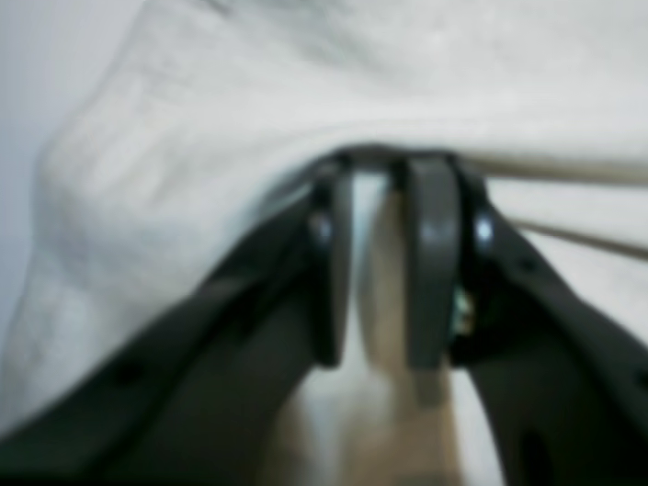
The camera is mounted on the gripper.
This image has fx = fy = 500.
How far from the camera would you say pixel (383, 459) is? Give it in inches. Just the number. 5.0
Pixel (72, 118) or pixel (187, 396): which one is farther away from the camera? pixel (72, 118)
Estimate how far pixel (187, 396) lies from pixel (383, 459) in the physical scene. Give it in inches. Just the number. 3.0
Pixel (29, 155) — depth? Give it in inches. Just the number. 5.2
